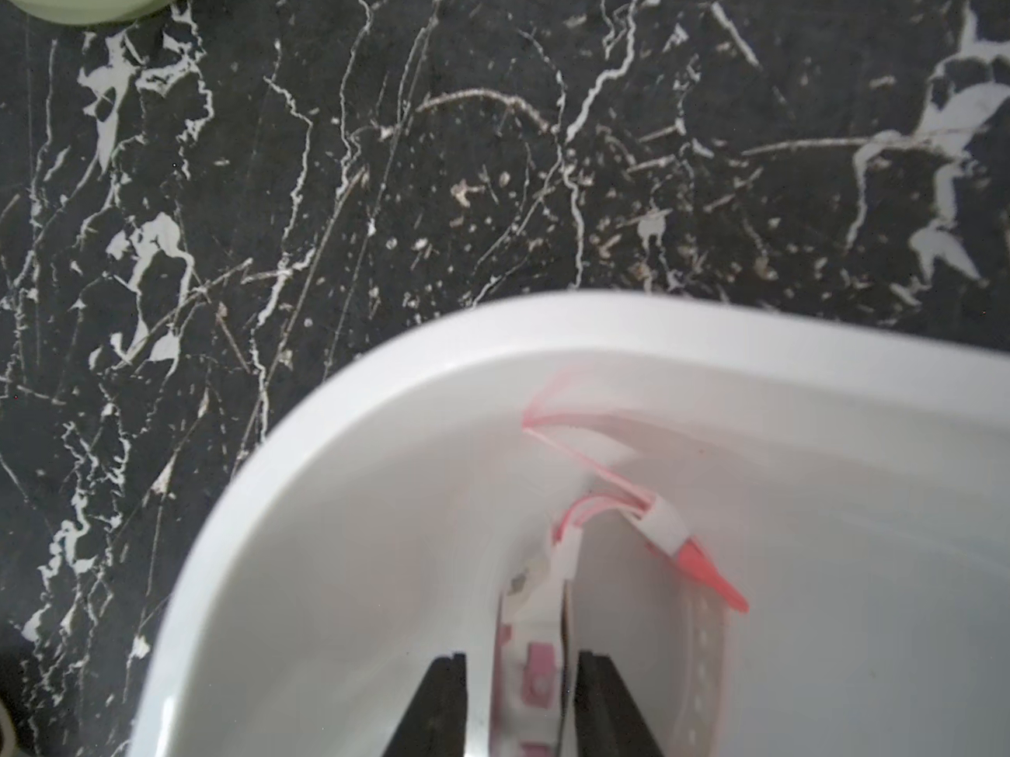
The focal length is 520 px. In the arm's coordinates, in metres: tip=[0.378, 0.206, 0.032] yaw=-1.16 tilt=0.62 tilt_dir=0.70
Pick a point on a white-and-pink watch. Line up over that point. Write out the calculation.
White-and-pink watch: at (532, 680)
Where the gripper would land: (553, 685)
Offset right in the image ≈ 0.000 m
Offset up in the image ≈ 0.007 m
Image right, in the arm's axes = (cos(yaw), sin(yaw)) = (cos(-1.16), sin(-1.16)) = (0.399, -0.917)
Image up, in the arm's axes = (-sin(yaw), cos(yaw)) = (0.917, 0.399)
Move = offset right × image right + offset up × image up = 0.000 × (0.399, -0.917) + 0.007 × (0.917, 0.399) = (0.006, 0.003) m
Target = tip + move = (0.378, 0.206) + (0.006, 0.003) = (0.384, 0.209) m
Distance to move = √(0.006² + 0.003²) = 0.007 m
Lined up before moving (within 0.02 m)? 0.007 < 0.02, so yes
